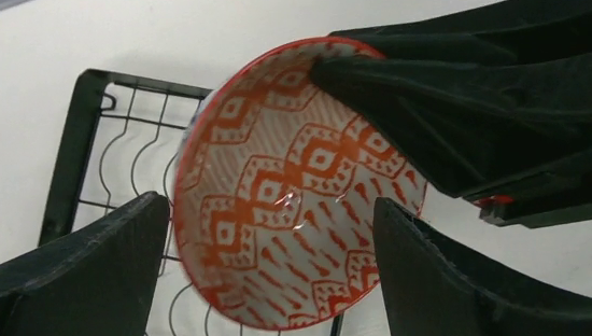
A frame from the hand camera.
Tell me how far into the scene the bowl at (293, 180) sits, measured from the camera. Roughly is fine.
22 cm or so.
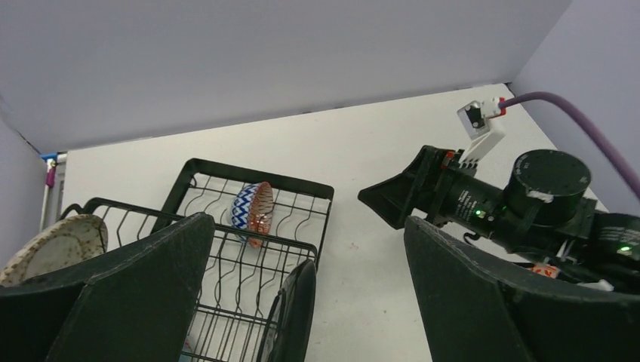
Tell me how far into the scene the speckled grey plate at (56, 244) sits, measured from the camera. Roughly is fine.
31 cm or so.
